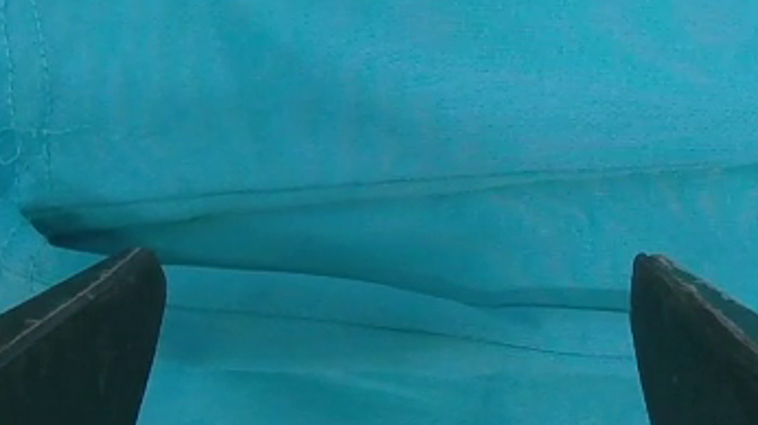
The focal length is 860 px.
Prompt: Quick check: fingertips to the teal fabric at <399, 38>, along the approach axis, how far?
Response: 8.0 centimetres

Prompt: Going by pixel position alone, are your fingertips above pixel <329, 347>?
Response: yes

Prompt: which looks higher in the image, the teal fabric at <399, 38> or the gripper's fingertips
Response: the teal fabric at <399, 38>

